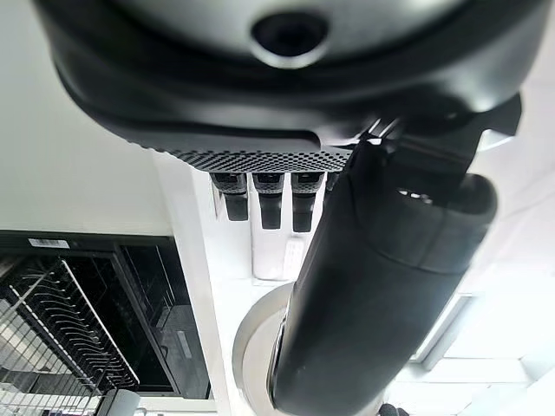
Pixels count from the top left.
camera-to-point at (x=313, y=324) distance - 7cm
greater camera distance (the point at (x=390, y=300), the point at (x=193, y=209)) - the point at (x=193, y=209)
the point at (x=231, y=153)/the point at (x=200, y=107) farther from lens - the point at (x=231, y=153)
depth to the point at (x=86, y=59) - 4cm
